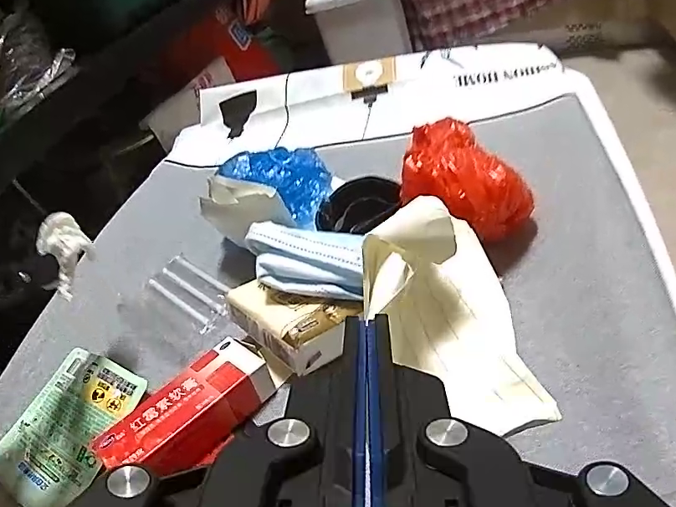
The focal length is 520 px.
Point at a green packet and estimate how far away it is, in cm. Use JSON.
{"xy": [46, 462], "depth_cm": 25.0}
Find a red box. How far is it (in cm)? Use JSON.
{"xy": [190, 417], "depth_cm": 23.4}
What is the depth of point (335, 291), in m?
0.267
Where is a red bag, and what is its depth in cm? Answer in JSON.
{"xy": [483, 190], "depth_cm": 27.5}
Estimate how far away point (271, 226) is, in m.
0.283
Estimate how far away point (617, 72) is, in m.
1.103
